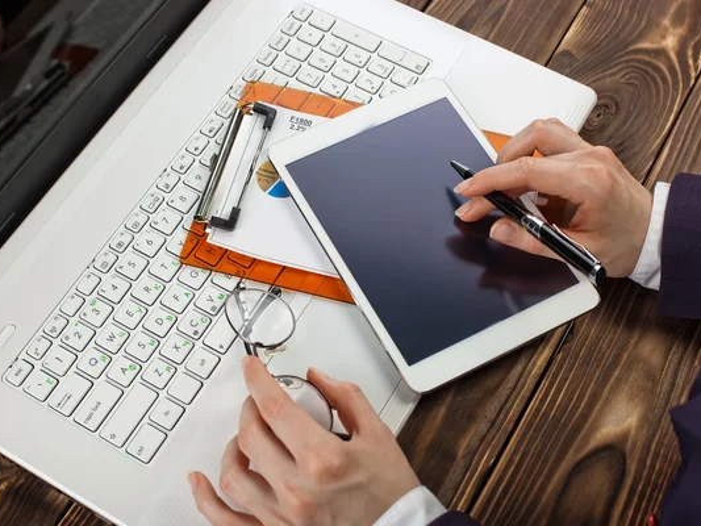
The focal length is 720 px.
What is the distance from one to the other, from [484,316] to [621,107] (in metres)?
0.33

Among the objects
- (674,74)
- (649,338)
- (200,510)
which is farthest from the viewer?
(674,74)

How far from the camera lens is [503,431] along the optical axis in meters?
0.63

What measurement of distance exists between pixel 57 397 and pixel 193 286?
5.8 inches

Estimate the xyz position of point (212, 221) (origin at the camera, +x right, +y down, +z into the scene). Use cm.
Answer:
(-13, -4, 65)

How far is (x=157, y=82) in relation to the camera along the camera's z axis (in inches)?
29.0

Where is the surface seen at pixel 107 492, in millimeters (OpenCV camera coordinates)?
(-196, 185, 574)

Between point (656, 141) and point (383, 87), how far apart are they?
0.29 m

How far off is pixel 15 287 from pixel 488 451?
0.44 metres

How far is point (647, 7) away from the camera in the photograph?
0.83 m

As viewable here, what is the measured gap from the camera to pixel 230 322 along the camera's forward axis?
2.03ft

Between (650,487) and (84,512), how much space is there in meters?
0.49

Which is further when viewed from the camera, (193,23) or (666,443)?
(193,23)

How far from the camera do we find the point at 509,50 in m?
0.80

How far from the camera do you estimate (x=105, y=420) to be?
1.96 ft

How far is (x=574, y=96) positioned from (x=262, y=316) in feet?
1.28

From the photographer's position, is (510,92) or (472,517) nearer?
(472,517)

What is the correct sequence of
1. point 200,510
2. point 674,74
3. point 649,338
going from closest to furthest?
1. point 200,510
2. point 649,338
3. point 674,74

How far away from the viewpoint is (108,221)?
0.67 m

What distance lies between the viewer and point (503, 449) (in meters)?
0.63

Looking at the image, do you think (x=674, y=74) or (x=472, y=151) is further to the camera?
(x=674, y=74)

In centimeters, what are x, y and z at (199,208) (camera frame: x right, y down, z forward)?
(-14, -5, 66)

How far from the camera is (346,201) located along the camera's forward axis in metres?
0.65
